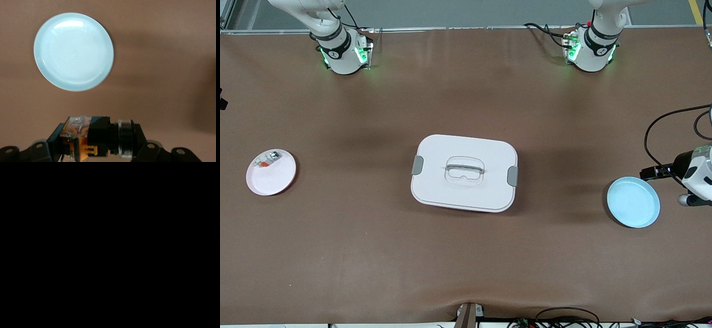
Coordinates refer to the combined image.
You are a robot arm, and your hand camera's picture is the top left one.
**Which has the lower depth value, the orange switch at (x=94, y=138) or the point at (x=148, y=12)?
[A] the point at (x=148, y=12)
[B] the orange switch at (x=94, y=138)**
[B]

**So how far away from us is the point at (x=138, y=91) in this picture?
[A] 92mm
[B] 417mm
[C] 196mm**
[B]

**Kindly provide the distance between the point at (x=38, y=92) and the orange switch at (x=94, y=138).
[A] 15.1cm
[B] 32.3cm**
[B]

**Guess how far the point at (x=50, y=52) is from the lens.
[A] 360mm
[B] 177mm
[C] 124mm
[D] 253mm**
[A]

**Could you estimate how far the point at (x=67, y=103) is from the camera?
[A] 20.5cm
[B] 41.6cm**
[B]

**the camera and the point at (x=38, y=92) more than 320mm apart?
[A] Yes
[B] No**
[A]

